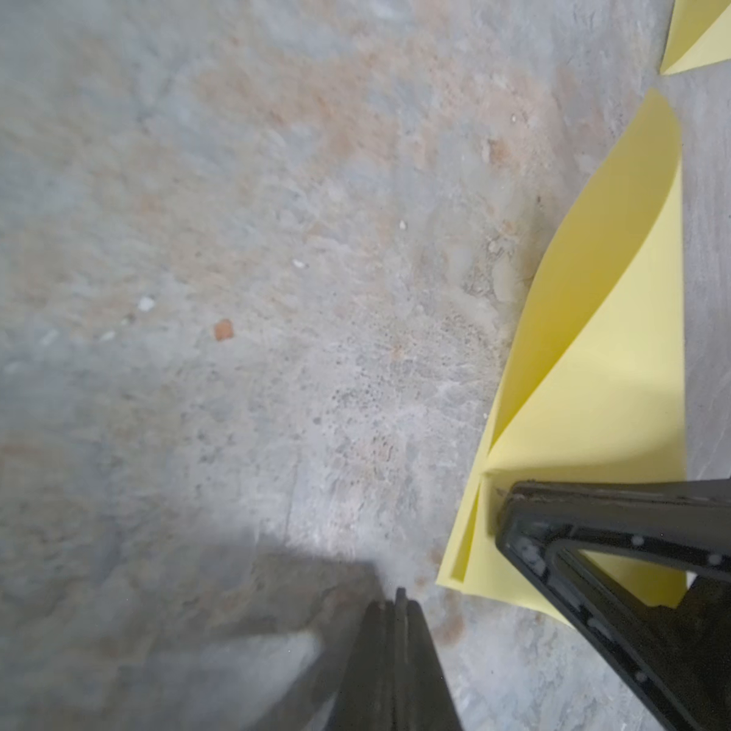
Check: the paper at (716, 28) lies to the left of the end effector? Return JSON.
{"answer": false}
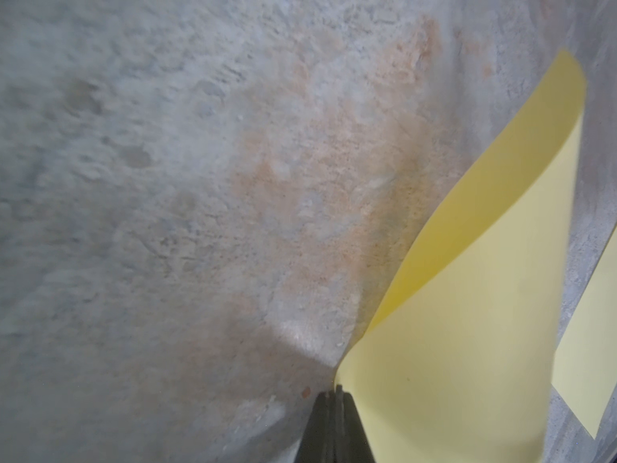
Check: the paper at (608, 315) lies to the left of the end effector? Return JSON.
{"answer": false}
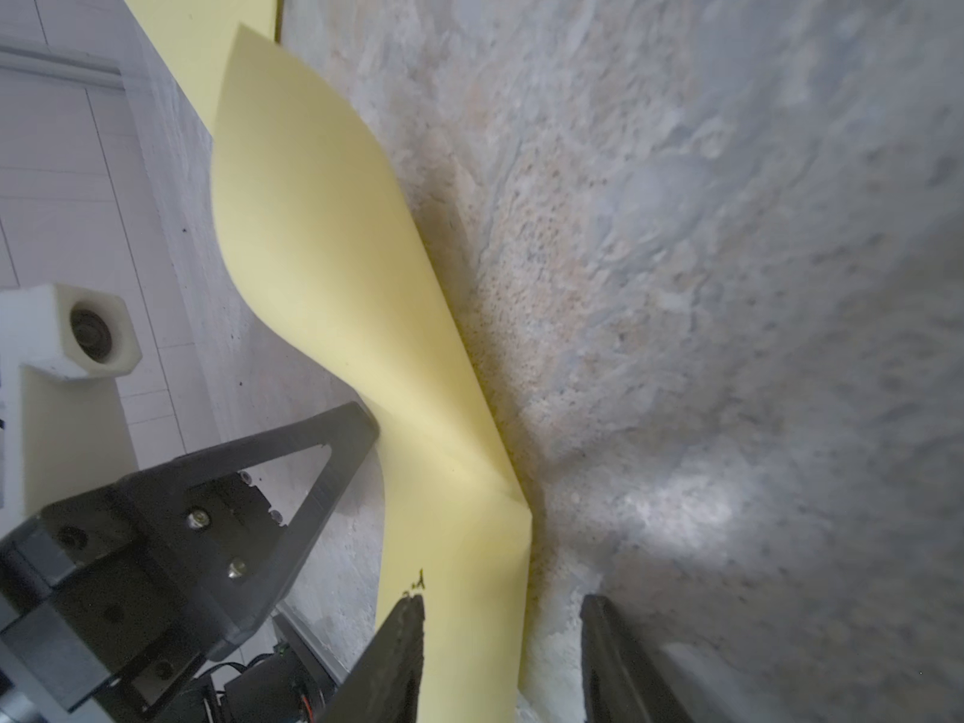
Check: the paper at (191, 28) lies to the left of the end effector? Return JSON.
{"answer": true}
